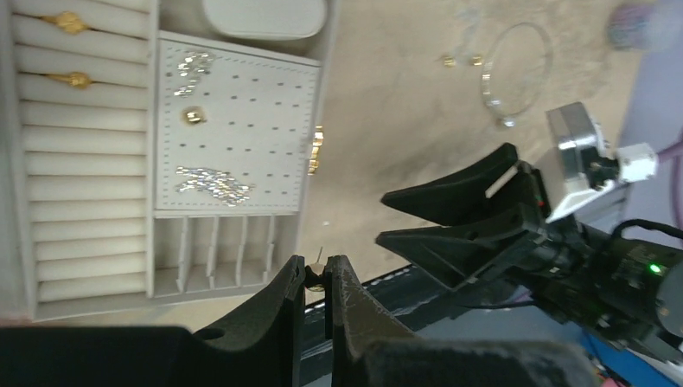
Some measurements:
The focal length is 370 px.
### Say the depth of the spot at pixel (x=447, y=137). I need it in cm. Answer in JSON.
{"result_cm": 42.7}

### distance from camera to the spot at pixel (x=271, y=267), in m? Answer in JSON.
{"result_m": 0.291}

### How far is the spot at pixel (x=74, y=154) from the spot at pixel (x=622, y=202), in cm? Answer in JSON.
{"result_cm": 81.0}

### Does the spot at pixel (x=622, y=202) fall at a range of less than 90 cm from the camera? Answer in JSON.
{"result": true}

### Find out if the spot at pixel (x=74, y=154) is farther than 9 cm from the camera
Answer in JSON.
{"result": true}

